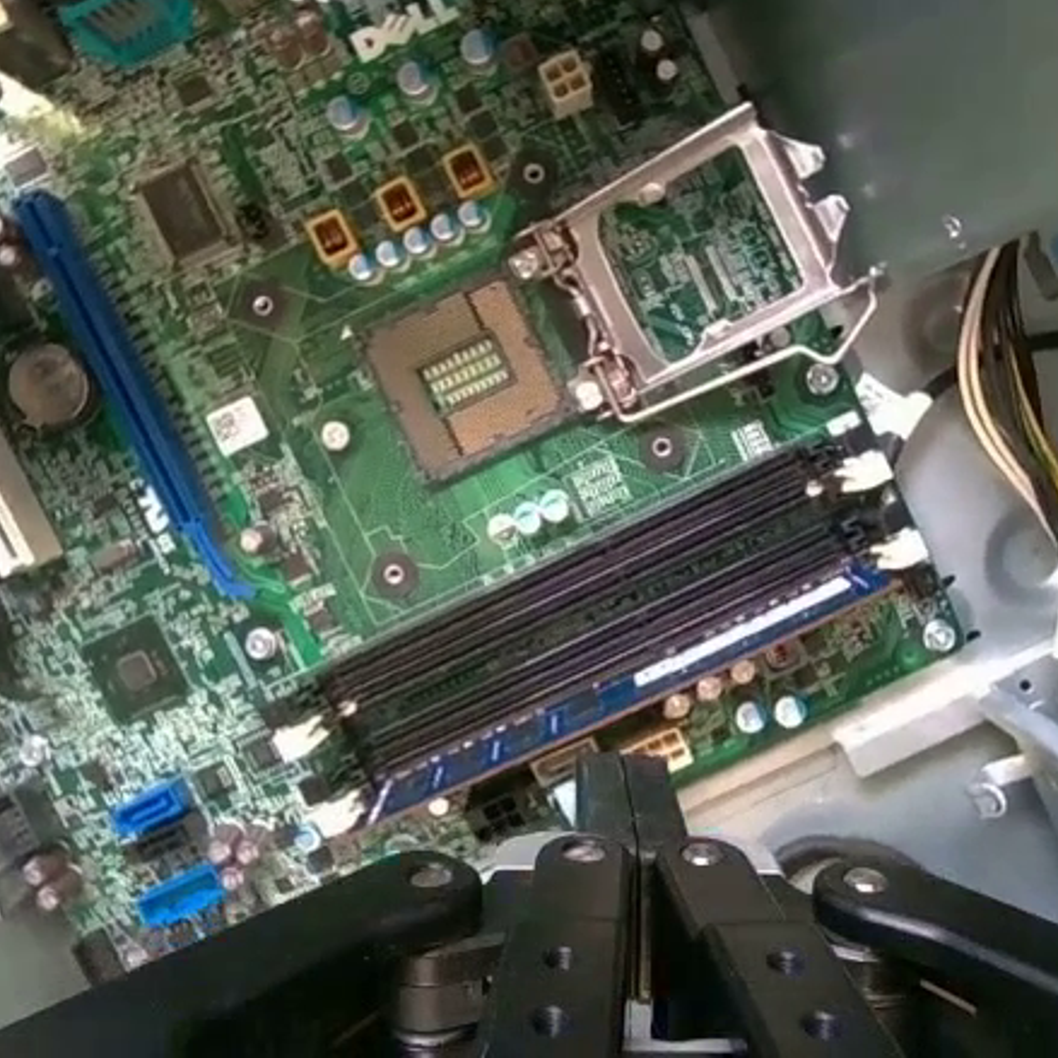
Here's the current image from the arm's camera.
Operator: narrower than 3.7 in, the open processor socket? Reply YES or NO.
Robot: YES
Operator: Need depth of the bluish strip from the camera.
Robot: 8.7 in
